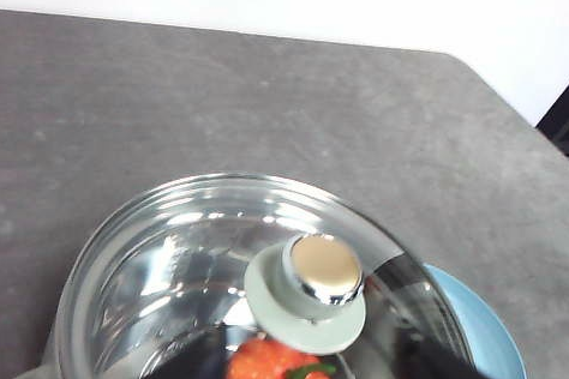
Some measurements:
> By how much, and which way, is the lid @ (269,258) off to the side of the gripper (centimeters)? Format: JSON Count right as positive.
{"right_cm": -2.5}
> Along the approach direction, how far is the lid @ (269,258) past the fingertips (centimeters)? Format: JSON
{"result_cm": 16.2}
